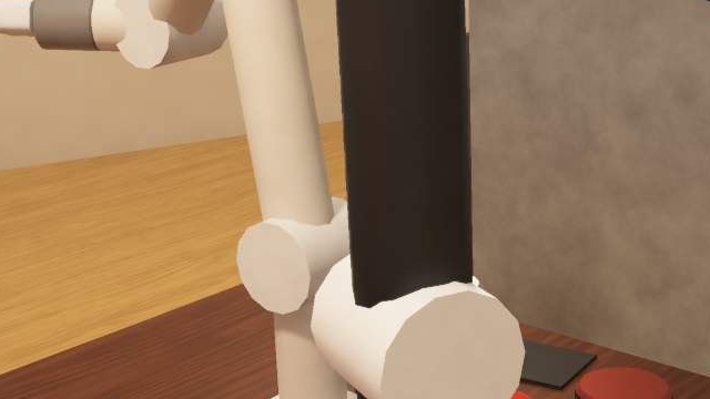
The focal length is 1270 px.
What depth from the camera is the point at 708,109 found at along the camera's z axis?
154.4cm

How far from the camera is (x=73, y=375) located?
1285 mm

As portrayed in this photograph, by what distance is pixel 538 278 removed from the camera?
5.873 feet

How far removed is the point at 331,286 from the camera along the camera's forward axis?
2.906ft

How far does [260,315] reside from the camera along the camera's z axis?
1419 mm

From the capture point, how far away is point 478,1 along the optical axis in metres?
1.747

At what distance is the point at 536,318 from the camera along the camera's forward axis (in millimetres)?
1810

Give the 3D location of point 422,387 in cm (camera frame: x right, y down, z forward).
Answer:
(4.3, 12.0, 81.5)

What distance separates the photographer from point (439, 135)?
0.794m

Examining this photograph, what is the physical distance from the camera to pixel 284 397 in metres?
1.083

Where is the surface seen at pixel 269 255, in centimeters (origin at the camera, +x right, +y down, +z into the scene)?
(-7.0, 4.5, 103.2)

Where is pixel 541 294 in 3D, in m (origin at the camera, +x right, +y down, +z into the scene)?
(0.263, 0.134, 1.793)
